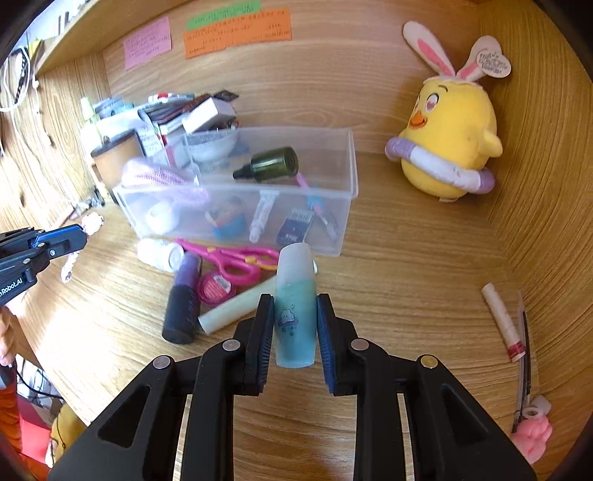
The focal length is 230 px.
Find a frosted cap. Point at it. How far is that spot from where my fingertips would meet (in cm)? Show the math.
Where the fingertips would meet: at (294, 309), depth ≈ 12.9 cm
Frosted cap: at (296, 264), depth ≈ 13.2 cm
Ahead = object depth - fingertip depth = 13.2 - 12.9 = 0.3 cm
Right of the fingertips ≈ 0.1 cm
Down from the fingertips ≈ -2.6 cm
Total distance = sqrt(ahead^2 + right^2 + down^2) = sqrt(0.3^2 + 0.1^2 + (-2.6)^2) = 2.6 cm
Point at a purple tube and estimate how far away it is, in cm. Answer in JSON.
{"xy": [183, 295], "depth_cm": 16.6}
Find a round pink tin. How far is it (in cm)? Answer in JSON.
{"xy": [215, 286], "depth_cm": 18.6}
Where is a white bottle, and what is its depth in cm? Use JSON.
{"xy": [159, 253], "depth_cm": 19.7}
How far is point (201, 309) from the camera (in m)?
0.178
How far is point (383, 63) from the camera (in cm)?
25.7
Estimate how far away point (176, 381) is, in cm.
6.2
